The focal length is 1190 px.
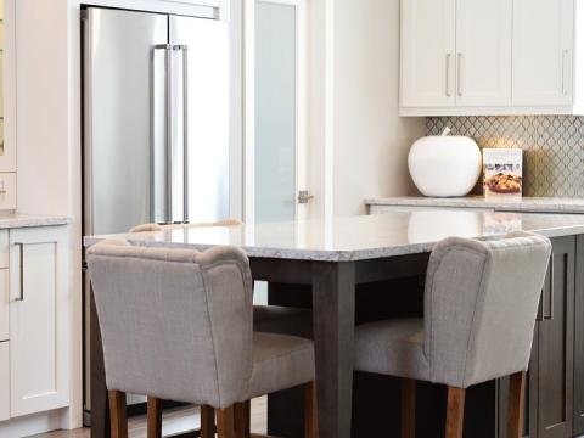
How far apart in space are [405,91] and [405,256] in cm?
352

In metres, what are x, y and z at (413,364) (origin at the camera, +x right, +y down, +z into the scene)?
(0.35, 0.42, 3.44)

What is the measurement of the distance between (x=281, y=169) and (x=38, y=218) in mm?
1848

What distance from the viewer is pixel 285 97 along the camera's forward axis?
20.6 ft

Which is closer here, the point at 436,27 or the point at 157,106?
the point at 157,106

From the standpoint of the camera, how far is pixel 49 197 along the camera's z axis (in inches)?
196

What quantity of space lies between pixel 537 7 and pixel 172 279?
3.83 meters

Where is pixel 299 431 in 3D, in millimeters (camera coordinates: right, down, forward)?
(28, 759, 4248)

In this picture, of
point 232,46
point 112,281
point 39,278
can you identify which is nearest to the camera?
point 112,281

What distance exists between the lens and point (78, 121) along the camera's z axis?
4944mm

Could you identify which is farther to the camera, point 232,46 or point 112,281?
point 232,46

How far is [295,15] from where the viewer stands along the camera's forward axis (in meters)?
6.32

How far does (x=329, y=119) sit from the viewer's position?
21.1ft

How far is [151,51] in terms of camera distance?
16.8ft

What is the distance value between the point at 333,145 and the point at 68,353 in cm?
217

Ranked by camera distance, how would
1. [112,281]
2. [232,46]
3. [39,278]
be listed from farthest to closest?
[232,46] → [39,278] → [112,281]

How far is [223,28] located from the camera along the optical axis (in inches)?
217

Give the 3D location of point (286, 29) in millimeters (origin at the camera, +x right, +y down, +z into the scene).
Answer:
(-29, -998, 6267)

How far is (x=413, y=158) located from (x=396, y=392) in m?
2.85

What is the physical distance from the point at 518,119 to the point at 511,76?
42 cm

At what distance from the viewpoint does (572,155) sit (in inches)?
258

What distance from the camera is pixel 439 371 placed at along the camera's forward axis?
11.1ft

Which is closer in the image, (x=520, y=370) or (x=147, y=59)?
(x=520, y=370)
